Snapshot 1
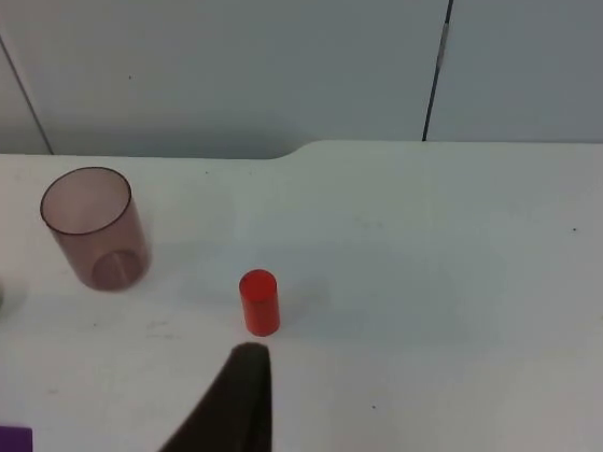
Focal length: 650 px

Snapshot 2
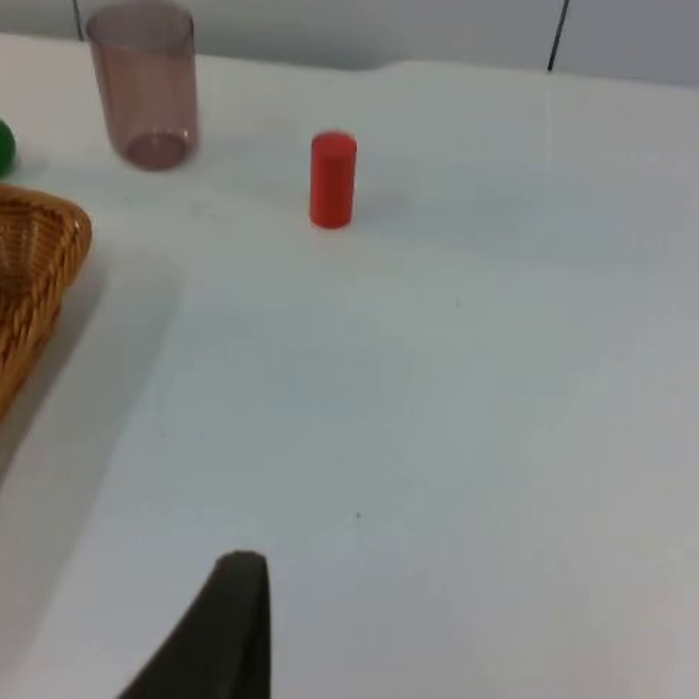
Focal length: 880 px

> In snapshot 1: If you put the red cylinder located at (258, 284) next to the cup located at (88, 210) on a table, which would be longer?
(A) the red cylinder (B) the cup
(B) the cup
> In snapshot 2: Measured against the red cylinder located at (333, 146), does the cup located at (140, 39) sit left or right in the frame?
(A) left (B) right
(A) left
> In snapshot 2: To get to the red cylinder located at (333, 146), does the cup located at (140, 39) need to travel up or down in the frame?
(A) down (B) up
(A) down
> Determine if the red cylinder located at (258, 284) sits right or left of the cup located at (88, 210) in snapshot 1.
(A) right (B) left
(A) right
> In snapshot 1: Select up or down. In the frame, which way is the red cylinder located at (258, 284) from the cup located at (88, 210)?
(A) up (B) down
(B) down
